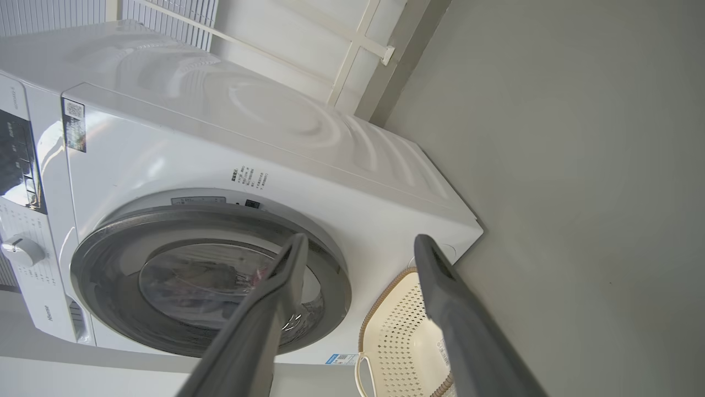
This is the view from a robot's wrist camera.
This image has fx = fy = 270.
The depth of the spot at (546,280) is 43.8 cm.
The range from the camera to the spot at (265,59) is 113.9 cm.
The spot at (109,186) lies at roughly 36.2 cm from the camera.
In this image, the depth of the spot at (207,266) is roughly 49.6 cm.
